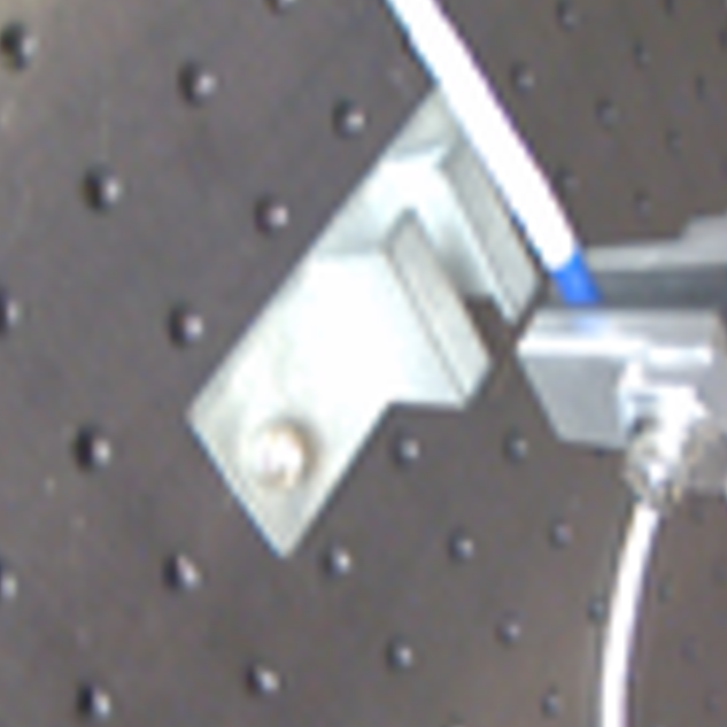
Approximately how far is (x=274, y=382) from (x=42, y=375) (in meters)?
0.046

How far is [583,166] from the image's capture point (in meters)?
0.216

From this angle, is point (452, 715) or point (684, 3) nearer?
point (452, 715)

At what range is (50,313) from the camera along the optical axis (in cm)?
13.7

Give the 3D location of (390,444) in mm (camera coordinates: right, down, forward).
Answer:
(6, 13, 180)

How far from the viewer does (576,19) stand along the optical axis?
0.215 meters

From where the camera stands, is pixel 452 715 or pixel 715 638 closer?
pixel 452 715

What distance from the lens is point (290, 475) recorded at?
156 mm

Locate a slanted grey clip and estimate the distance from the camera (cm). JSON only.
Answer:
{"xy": [375, 367], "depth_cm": 17.2}

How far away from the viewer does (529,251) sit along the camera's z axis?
0.204m

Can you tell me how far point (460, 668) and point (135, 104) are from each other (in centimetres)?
12.3

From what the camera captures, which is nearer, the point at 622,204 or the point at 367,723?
the point at 367,723

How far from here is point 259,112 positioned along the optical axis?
0.525 feet

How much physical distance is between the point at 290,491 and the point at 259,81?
0.062m

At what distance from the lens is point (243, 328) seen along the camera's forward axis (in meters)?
0.159

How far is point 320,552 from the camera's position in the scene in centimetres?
16.9

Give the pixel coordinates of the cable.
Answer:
(467, 58)

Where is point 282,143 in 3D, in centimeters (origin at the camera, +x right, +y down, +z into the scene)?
(-1.7, -3.4, 16.3)

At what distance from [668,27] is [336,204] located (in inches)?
5.45
